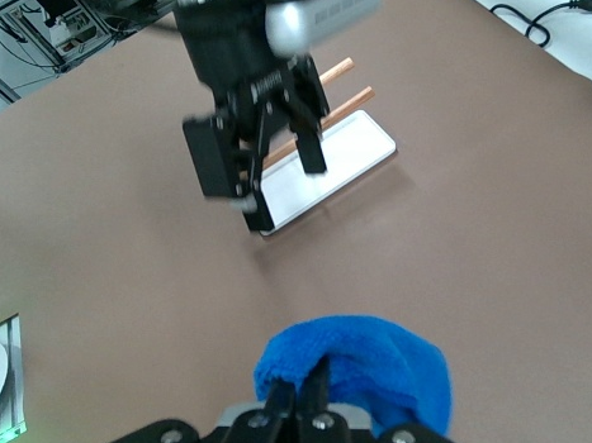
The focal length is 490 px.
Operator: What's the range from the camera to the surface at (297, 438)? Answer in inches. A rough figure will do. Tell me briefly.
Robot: The depth is 5 inches.
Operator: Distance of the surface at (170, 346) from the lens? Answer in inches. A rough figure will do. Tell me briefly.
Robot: It's roughly 27 inches from the lens.
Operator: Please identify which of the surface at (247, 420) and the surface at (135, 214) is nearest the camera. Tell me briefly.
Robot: The surface at (247, 420), I think.
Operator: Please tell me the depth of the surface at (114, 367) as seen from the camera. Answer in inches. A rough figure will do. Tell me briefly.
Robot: The depth is 27 inches.
